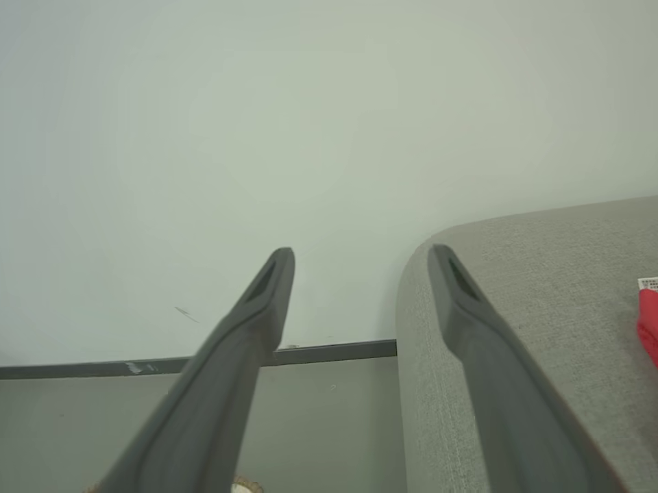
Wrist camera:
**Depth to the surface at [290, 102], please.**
41.0 centimetres.

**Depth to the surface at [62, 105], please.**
45.3 centimetres.

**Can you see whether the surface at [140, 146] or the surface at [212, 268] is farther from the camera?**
The surface at [212, 268].

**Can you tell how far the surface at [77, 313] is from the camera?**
70.4 centimetres.

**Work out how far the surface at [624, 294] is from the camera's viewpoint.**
23.7 centimetres.

